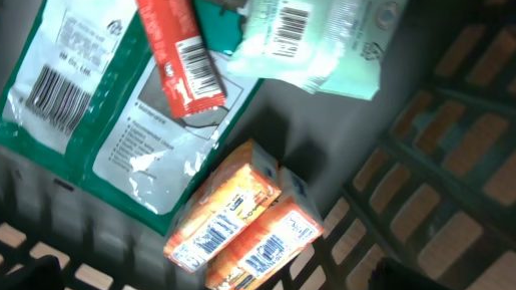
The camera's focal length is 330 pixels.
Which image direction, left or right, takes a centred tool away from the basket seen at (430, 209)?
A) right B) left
B) left
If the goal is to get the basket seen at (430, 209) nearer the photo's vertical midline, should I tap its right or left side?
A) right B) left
A) right
